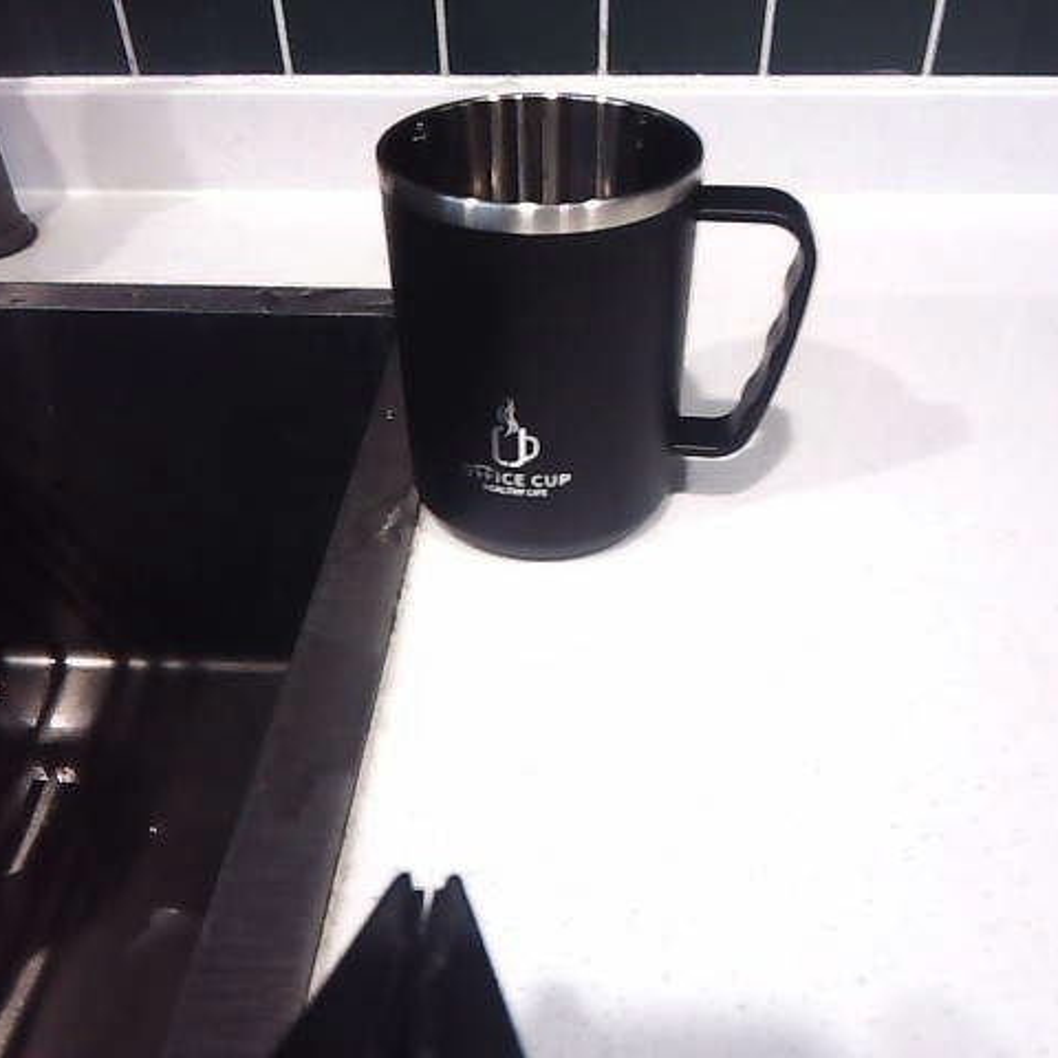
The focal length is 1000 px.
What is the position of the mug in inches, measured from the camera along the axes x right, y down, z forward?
0.1, -2.8, 9.1
